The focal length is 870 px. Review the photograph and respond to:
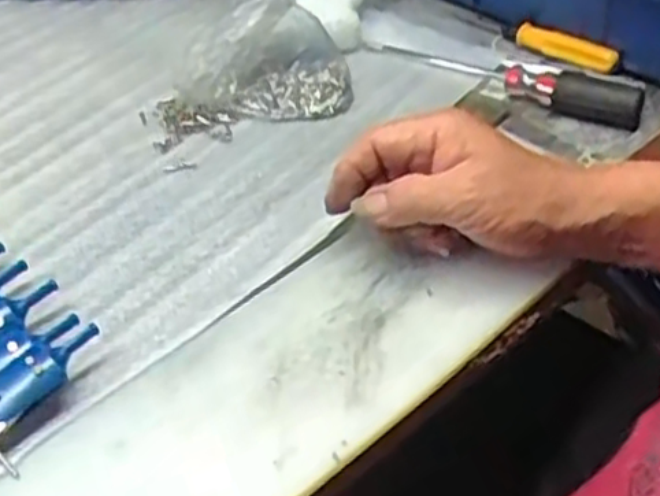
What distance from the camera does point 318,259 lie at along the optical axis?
1.409 ft

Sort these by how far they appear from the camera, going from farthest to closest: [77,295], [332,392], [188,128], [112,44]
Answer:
1. [112,44]
2. [188,128]
3. [77,295]
4. [332,392]

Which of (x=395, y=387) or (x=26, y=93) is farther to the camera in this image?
(x=26, y=93)

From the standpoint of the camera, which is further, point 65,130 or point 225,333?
point 65,130

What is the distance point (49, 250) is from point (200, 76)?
0.14 metres

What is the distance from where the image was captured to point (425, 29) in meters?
0.58

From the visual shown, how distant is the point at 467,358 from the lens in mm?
392

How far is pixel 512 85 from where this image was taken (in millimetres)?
532

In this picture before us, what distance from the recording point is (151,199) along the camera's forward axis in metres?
0.47

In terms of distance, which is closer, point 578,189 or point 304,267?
point 578,189

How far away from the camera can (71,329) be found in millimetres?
396

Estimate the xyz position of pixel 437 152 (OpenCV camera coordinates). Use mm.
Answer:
(48, -43, 392)

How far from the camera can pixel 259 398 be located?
14.85 inches

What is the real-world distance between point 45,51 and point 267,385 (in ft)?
0.92

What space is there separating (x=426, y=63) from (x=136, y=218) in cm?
21.6

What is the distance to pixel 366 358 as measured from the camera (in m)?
0.39

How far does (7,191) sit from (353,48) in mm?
232

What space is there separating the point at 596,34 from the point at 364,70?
148 millimetres

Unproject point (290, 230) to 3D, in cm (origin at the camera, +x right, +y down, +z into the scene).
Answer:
(-2.0, -0.9, 44.9)

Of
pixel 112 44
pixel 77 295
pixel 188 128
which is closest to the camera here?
pixel 77 295

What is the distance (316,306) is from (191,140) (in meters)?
0.15

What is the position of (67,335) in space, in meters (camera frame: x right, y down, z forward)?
(-0.118, 0.039, 0.392)

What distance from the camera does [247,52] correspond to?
505 millimetres
